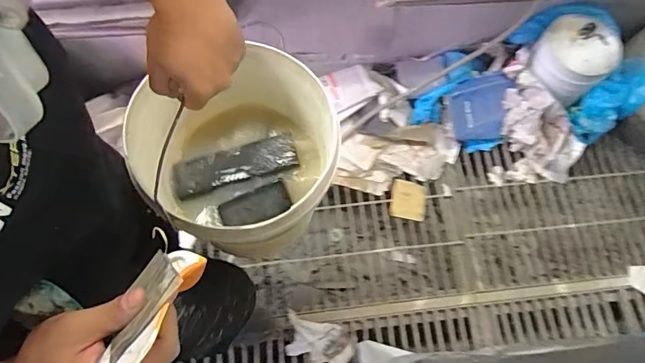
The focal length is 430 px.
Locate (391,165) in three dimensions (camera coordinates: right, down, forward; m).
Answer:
(0.249, -0.058, 1.541)

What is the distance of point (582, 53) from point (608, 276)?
74.6cm

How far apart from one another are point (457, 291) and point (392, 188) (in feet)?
1.338

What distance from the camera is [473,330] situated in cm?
140.1

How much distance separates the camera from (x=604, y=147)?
1685 mm

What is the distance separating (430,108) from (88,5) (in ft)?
3.608

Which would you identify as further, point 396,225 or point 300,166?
point 396,225

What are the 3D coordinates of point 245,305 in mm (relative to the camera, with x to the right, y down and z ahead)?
(-149, 240, 828)

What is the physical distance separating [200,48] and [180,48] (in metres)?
0.018

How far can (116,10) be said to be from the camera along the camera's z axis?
1.153 m

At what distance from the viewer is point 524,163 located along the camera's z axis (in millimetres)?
1566

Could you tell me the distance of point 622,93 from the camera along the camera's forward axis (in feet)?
4.819

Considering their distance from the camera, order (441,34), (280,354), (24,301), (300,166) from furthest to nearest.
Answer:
(441,34) > (280,354) > (300,166) > (24,301)

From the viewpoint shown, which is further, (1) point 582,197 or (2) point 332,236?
(1) point 582,197

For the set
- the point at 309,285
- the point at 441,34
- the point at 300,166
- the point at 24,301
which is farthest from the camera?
the point at 309,285

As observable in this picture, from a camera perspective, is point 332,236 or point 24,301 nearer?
point 24,301

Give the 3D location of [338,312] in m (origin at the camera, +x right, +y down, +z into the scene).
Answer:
(0.052, 0.420, 1.380)

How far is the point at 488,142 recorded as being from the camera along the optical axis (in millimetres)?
1584

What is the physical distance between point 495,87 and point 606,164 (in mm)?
602

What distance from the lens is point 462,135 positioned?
1.573 meters

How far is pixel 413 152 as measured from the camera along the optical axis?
157.3cm

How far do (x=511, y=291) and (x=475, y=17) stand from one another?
89.6cm

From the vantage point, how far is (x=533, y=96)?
1.469m
